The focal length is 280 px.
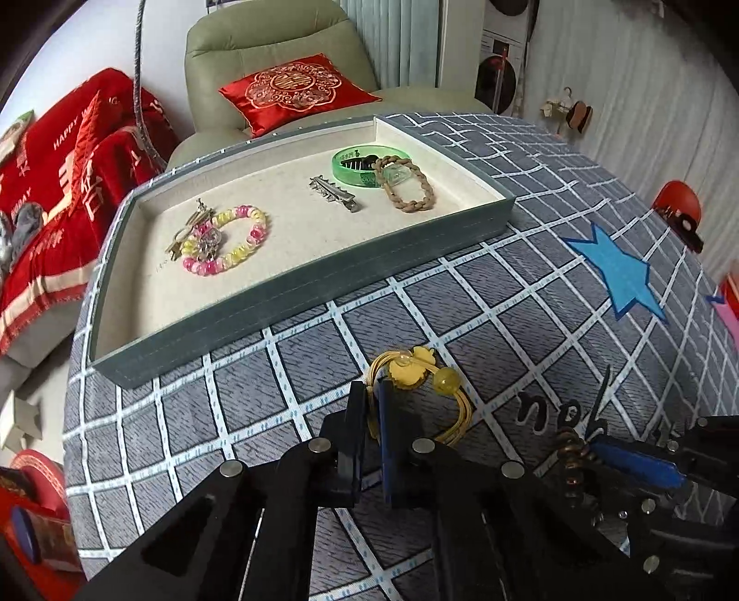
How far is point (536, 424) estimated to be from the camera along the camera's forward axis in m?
0.12

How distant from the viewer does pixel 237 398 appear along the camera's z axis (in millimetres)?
127

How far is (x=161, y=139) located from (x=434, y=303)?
1.28 meters

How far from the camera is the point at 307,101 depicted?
64.3 centimetres

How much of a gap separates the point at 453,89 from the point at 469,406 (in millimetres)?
1407

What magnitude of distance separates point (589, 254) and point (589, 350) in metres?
0.11

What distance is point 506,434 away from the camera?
11.6 cm

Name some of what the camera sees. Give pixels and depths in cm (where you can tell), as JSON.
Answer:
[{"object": "yellow hair tie", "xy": [418, 377]}, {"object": "tray", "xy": [287, 291], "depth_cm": 13.6}]

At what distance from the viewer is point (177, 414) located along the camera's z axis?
12.0cm

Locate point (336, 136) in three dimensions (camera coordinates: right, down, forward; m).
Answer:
(-0.041, -0.202, 0.272)

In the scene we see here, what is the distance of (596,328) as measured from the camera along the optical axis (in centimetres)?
14.9

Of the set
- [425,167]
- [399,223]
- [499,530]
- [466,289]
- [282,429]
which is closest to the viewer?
[499,530]

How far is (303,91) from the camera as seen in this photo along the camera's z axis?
25.29 inches

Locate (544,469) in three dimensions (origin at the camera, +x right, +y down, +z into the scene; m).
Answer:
(0.082, 0.074, 0.104)

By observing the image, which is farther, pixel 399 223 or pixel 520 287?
pixel 399 223

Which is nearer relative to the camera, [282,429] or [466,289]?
[282,429]

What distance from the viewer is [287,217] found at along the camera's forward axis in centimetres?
20.3

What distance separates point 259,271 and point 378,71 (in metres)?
1.33
